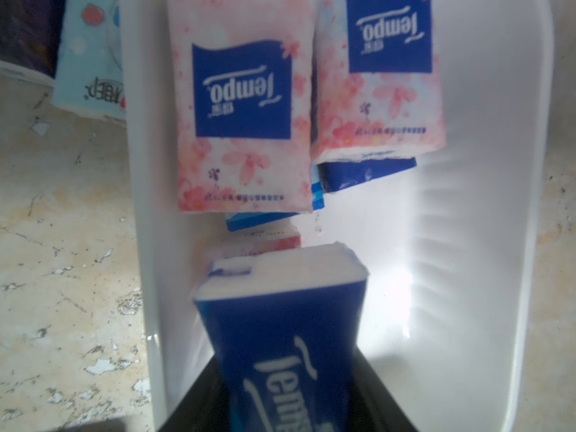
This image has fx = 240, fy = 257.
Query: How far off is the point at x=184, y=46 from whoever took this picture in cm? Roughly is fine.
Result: 8 centimetres
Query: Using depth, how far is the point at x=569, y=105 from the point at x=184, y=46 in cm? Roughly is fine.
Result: 27 centimetres
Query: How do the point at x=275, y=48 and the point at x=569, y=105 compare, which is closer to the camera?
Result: The point at x=275, y=48
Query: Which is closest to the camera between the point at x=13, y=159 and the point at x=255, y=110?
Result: The point at x=255, y=110
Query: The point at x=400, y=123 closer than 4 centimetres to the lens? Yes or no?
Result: No
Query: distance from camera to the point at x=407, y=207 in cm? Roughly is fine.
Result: 17 centimetres
